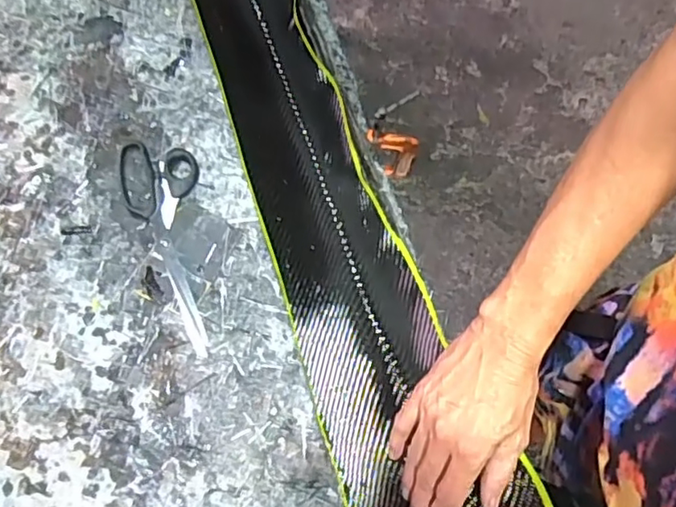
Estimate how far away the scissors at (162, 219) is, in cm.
62.9
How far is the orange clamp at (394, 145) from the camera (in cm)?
66.6
